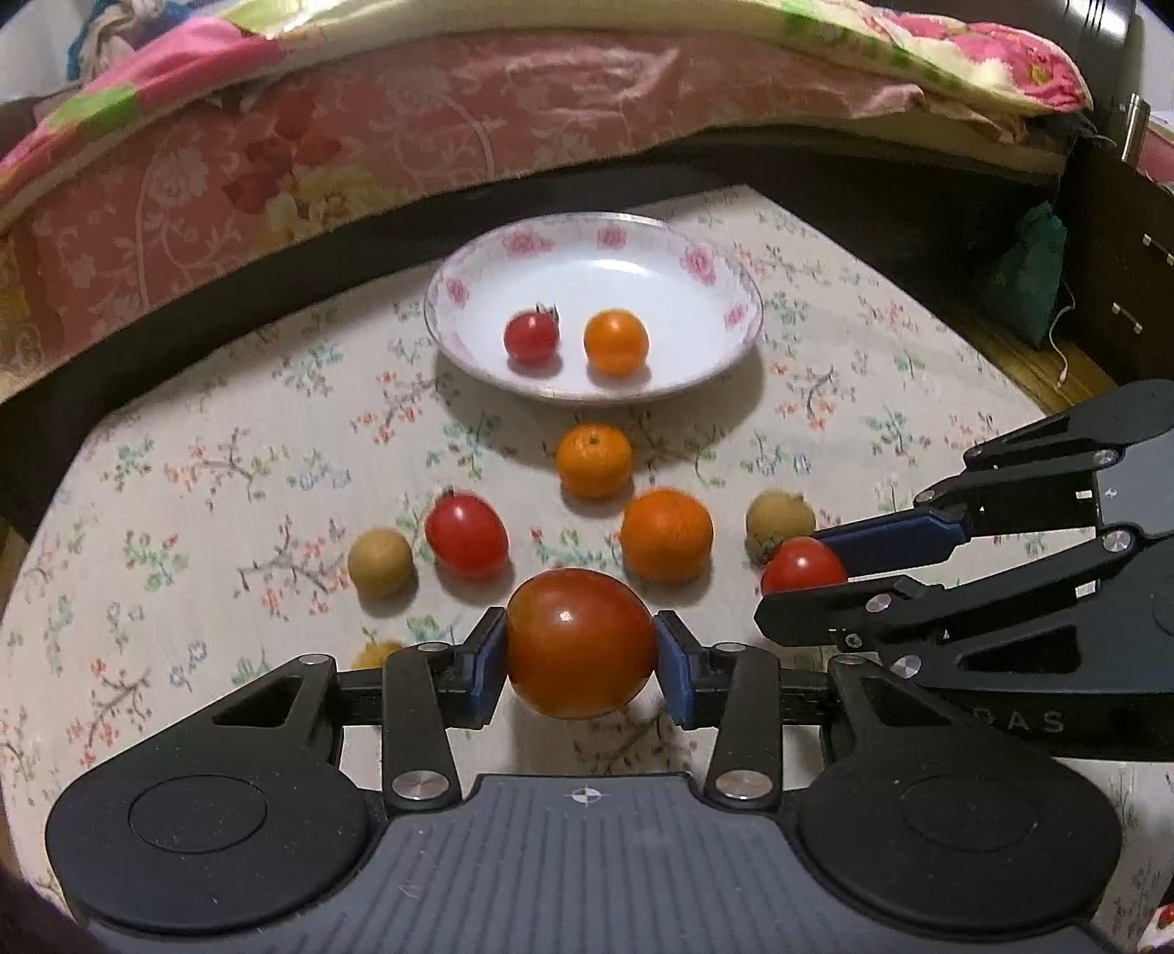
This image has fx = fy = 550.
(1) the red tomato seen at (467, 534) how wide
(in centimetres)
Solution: around 3 cm
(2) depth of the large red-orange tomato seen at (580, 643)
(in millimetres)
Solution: around 128 mm
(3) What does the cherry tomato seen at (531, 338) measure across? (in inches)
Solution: around 1 in
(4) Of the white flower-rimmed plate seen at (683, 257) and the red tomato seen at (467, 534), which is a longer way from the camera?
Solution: the white flower-rimmed plate
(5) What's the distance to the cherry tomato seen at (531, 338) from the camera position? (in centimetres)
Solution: around 27 cm
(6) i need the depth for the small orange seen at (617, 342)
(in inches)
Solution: around 10 in
